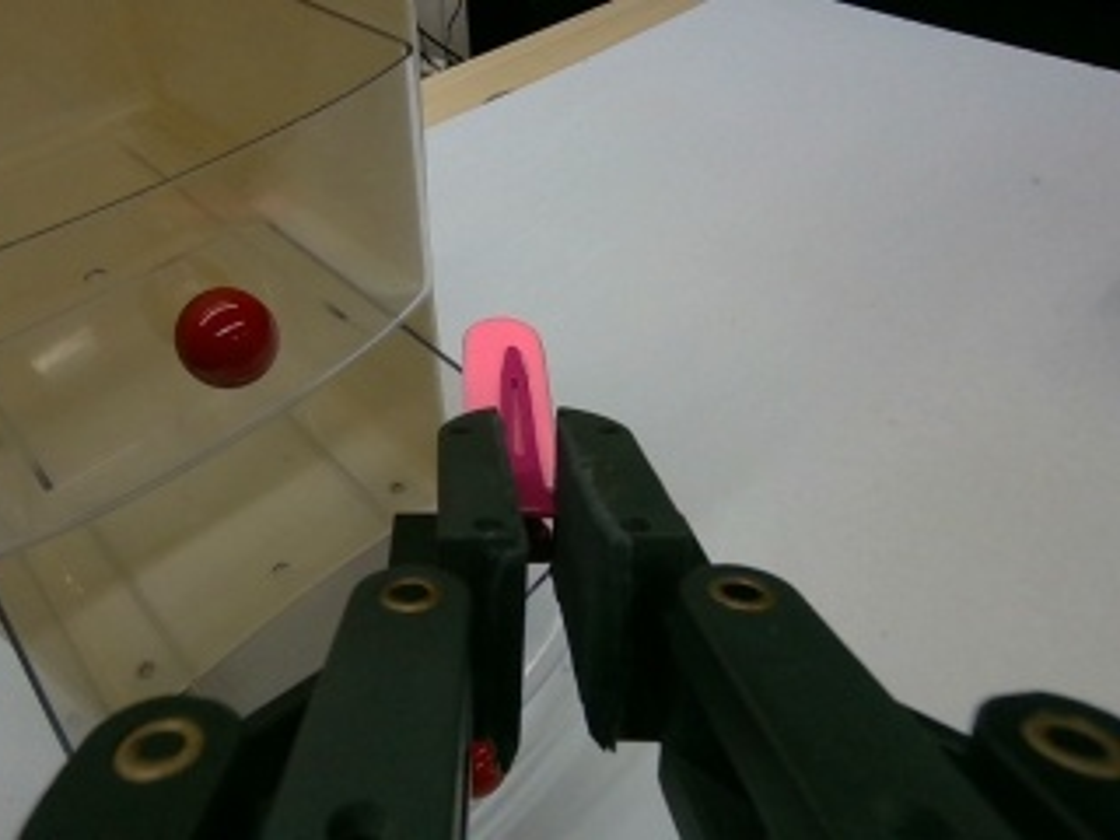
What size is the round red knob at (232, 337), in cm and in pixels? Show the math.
Actual size ≈ 1.7 cm
Edges: (176, 337), (278, 337)
Size in pixels = 278 - 176 = 102 px
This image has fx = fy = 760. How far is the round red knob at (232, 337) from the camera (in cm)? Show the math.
Depth = focal length * actual size / size in pixels = 760 * 1.7 / 102 = 12.7 cm
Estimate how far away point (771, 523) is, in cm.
26.1
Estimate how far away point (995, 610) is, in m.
0.234
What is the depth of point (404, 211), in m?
0.175
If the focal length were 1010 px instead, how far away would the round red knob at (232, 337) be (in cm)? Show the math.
Depth = focal length * actual size / size in pixels = 1010 * 1.7 / 102 = 16.8 cm
